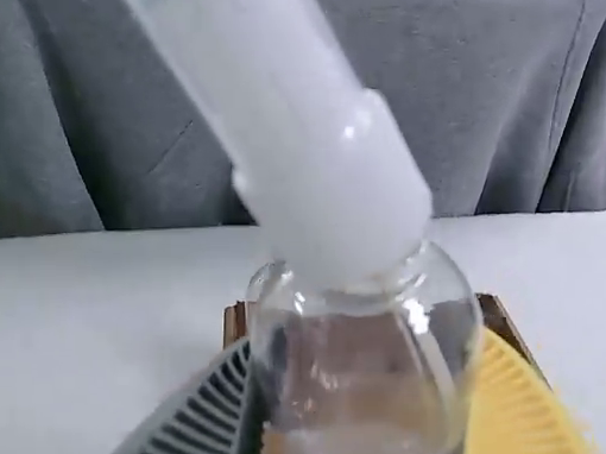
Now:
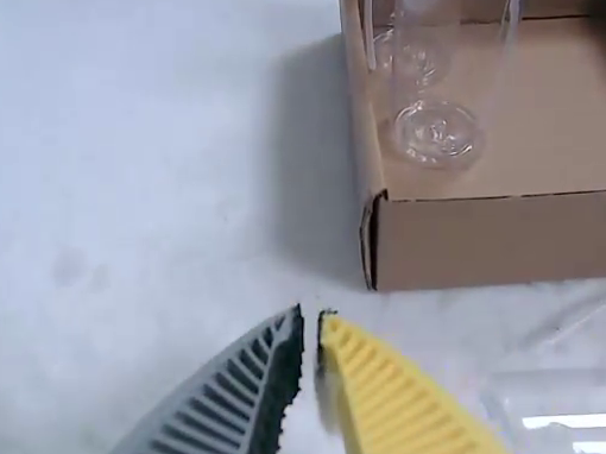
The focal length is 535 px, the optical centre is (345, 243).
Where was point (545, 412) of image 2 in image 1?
out of view
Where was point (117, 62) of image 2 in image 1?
[1, 391]
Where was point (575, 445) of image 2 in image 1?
out of view
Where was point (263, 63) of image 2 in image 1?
[148, 391]
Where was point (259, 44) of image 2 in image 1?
[148, 367]
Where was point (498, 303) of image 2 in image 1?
out of view
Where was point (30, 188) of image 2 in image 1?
out of view
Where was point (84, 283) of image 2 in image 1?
out of view
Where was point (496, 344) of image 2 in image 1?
out of view
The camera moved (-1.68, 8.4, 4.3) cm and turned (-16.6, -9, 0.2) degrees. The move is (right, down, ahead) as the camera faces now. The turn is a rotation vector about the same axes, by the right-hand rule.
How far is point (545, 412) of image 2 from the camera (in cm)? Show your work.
Same point in image 1: out of view, so can't triangulate
Depth ≈ 16.6 cm
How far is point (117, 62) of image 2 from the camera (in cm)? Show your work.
Same point in image 1: (1, 391)
Lens distortion: small
Corrected for the turn = (1, 391) rotated by (16.6, 9, -0.2) degrees = (119, 228)
Parallax in y = 228 - 62 = 166 px
Pixels from centre = 228 - 243 = -15 px
Depth = (focal length * move down - pixels from centre * move ahead) / parallax = (535 * 8.4 - (-15) * 4.3) / 166 = (4494 - (-64.5)) / 166 = 4558.5 / 166 = 27.5 cm
